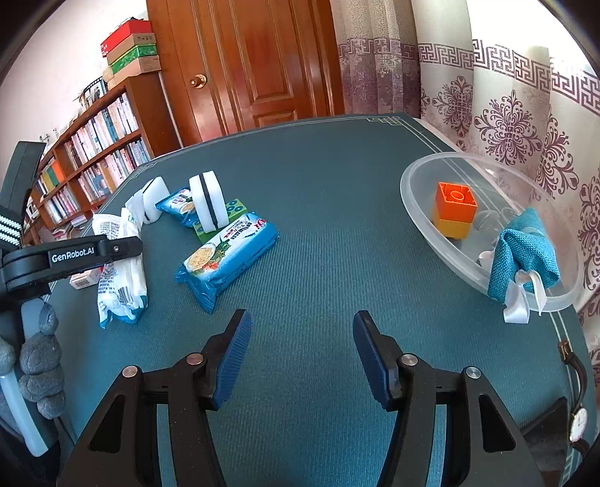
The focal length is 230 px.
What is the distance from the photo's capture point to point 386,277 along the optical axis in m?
0.168

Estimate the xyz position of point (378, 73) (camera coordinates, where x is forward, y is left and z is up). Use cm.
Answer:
(42.0, -19.3, 44.8)

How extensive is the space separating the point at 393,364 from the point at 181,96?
1226mm

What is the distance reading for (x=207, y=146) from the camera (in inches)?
18.90

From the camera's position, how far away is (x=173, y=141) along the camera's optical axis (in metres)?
0.921

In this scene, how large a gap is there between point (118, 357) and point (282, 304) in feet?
0.549

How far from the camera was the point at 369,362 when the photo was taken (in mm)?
85

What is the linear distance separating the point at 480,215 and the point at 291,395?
0.816 feet

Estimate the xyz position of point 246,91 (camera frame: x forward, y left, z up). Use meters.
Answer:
(0.811, 0.238, 0.713)

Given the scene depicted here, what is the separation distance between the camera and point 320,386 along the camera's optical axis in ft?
0.402

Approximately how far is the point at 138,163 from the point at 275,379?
4.014 feet

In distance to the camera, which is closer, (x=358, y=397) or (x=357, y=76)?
(x=358, y=397)

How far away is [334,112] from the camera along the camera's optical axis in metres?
0.880

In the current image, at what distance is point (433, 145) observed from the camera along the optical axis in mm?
322

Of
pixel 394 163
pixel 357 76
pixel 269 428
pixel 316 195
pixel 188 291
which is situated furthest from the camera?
pixel 357 76

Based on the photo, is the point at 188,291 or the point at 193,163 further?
the point at 193,163

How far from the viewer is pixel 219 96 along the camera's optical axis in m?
0.815
